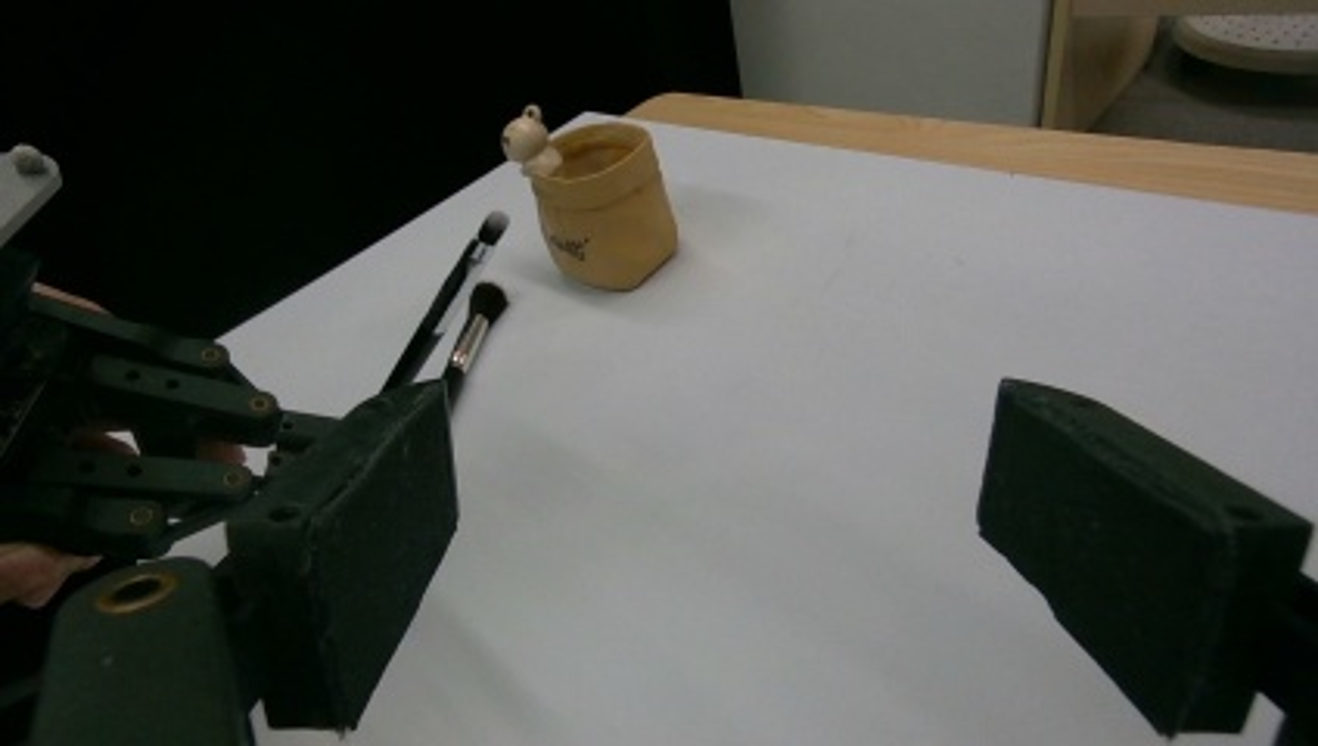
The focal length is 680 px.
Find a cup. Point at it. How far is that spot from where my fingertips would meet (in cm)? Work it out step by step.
Where the fingertips would meet: at (710, 424), depth ≈ 11.2 cm
Cup: at (604, 203), depth ≈ 36.9 cm
Forward = object depth − fingertip depth = 36.9 − 11.2 = 25.7 cm
Right of the fingertips ≈ -3.7 cm
Down from the fingertips ≈ -10.2 cm
Straight-line distance = √(forward² + right² + down²) = √(25.7² + (-3.7)² + (-10.2)²) = 27.9 cm
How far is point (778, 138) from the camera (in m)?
0.549
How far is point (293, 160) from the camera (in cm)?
106.4
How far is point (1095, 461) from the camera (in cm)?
7.7
